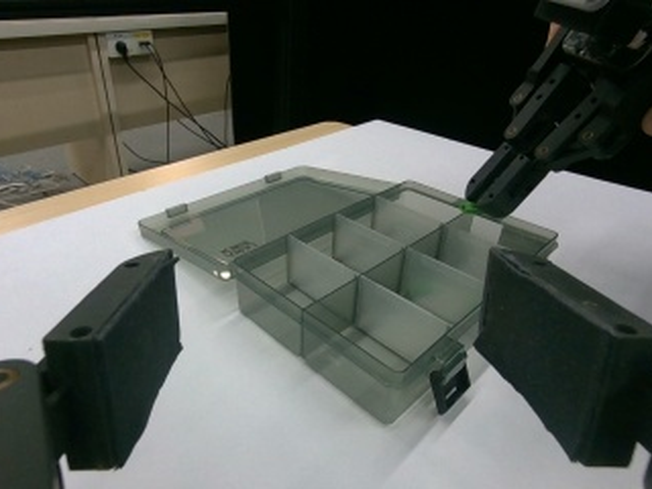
extra camera distance the surface at (351, 88) compared to the surface at (500, 298): 1.069 meters
range to the surface at (455, 263): 0.331 meters
deeper object, the surface at (304, 135) vs the surface at (432, 204): the surface at (304, 135)
extra camera distance the surface at (19, 115) compared to the surface at (127, 335): 1.212 meters
d(the surface at (432, 204), the surface at (500, 298)): 0.280 meters
Euclidean distance the surface at (455, 263) to the surface at (304, 135): 0.412 meters
